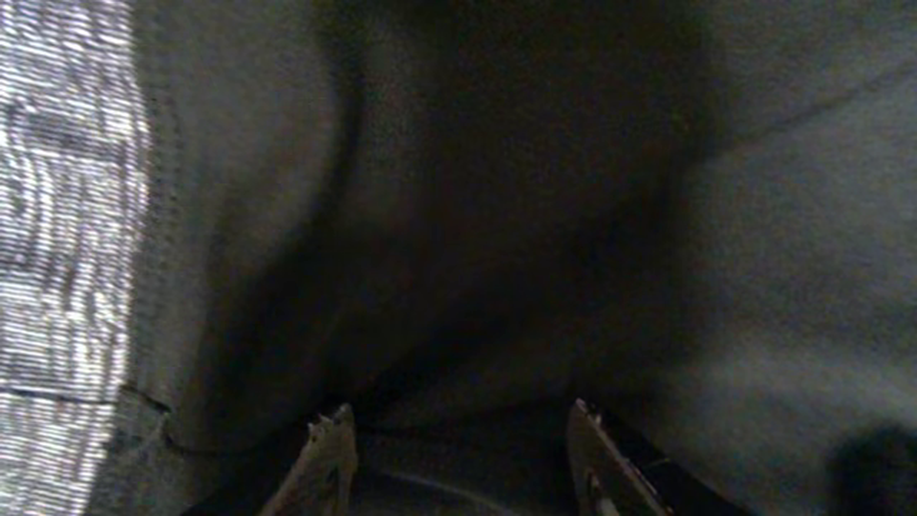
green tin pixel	Not in the image
